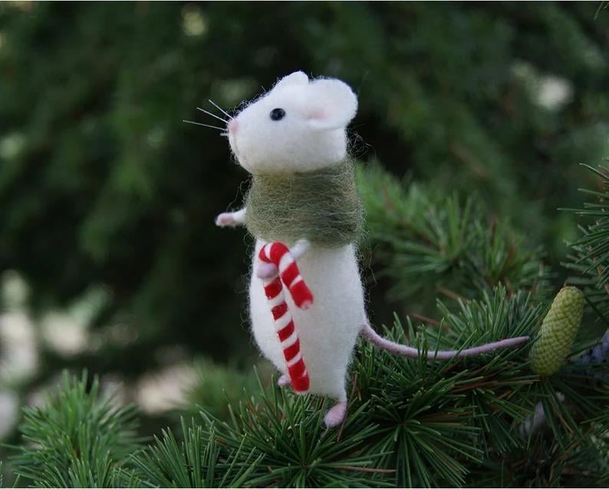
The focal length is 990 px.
What depth does the camera see the small green pine cone at x=557, y=332 at? [cm]
31.6 cm

Determine whether the candy cane at x=283, y=311 is narrower than 3 cm. (yes/no)
yes

The small green pine cone at x=557, y=332 — how wide is it in reality? [cm]
1.1 cm

